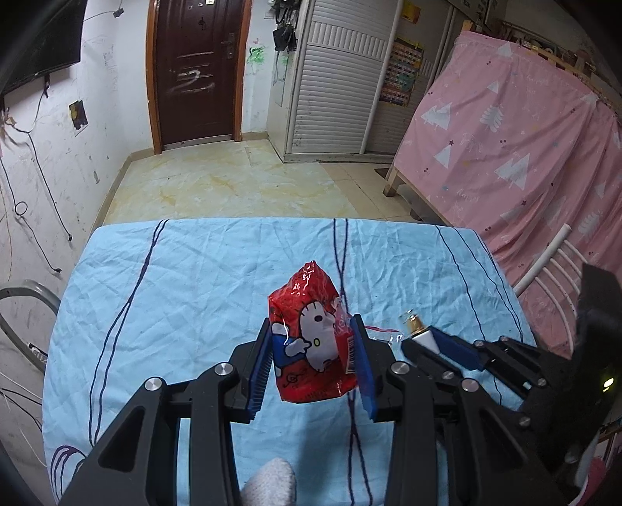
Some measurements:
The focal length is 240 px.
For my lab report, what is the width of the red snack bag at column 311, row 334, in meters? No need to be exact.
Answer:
0.04 meters
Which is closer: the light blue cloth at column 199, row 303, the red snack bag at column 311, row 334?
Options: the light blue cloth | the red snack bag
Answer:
the red snack bag
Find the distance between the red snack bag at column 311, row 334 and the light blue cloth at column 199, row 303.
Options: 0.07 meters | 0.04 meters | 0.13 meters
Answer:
0.13 meters
